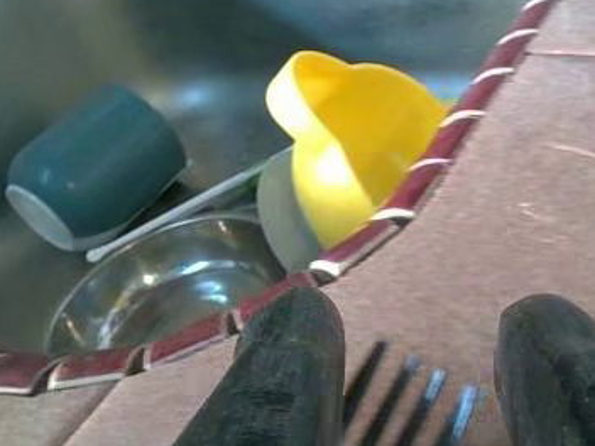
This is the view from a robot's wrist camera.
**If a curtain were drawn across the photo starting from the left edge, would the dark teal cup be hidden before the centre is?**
yes

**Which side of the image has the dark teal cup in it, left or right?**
left

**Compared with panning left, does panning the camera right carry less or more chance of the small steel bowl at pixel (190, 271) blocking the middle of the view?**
less

